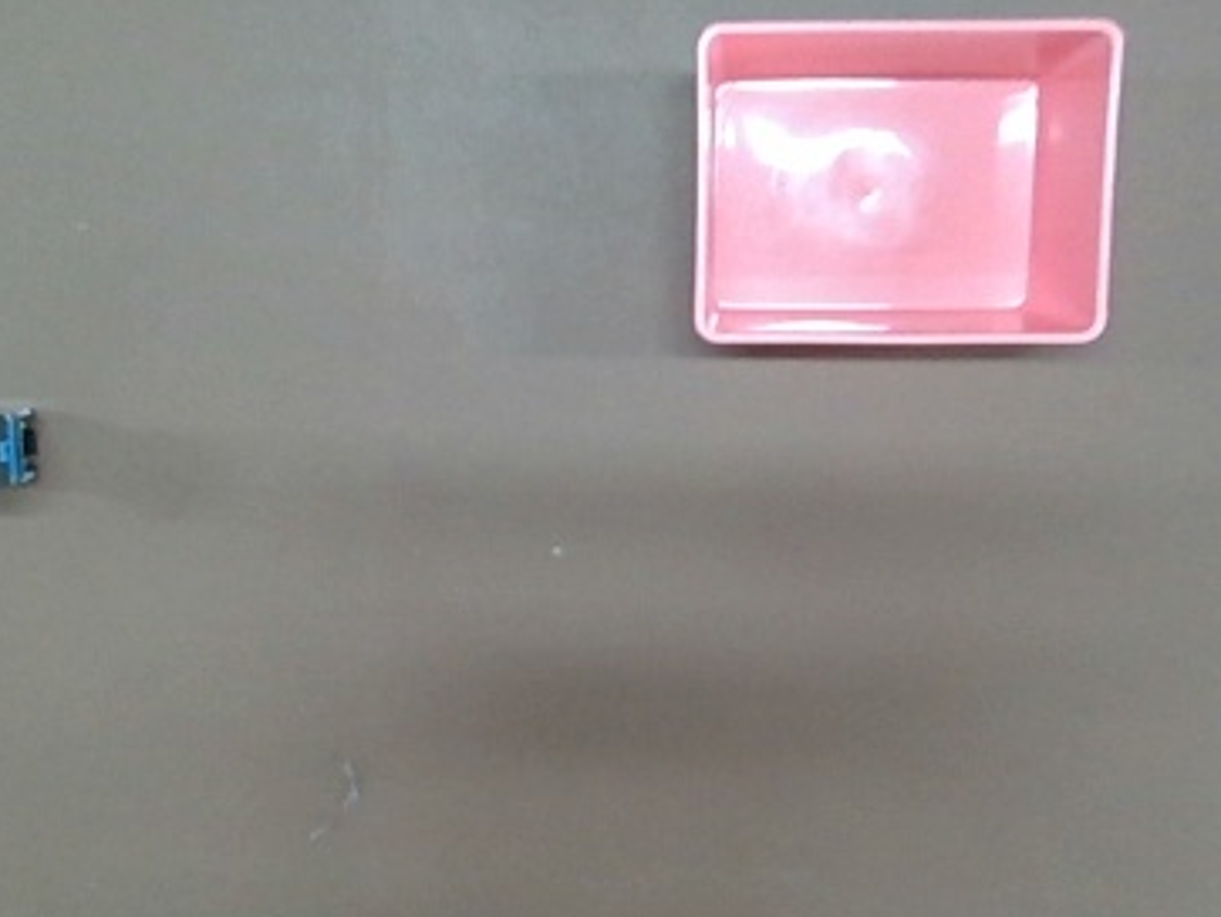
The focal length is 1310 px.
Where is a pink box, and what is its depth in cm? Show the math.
Pixel: (902, 176)
Edges: (699, 183), (1111, 183)
Apparent size = 1111 - 699 = 412 px
True size: about 15.3 cm
Depth = focal length * true size / apparent size = 1310 * 15.3 / 412 = 48.6 cm
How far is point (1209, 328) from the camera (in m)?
0.52
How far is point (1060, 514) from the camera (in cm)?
54.0
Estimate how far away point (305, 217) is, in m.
0.53
